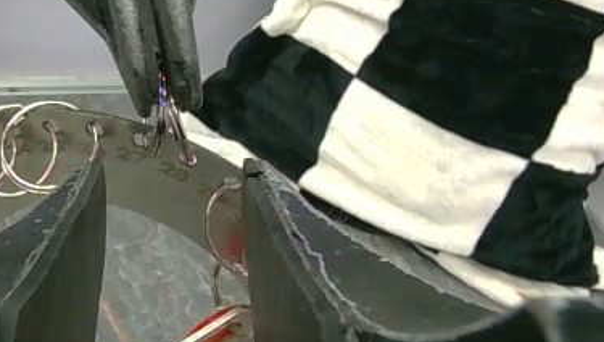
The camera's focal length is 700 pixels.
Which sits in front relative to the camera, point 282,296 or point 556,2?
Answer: point 282,296
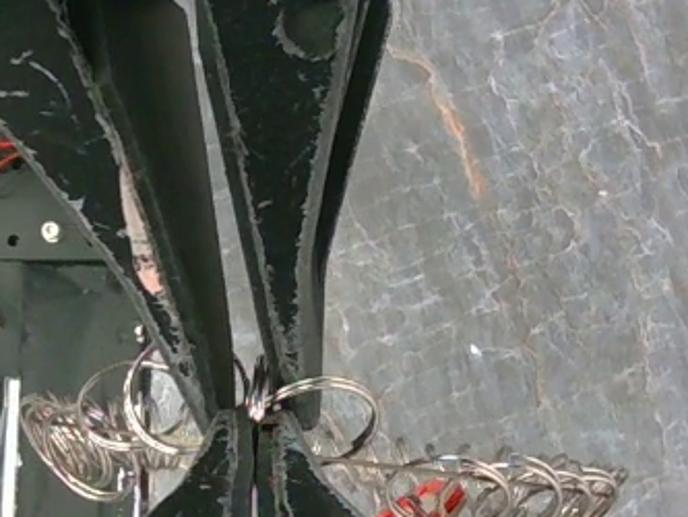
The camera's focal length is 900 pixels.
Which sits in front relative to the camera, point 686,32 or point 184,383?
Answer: point 184,383
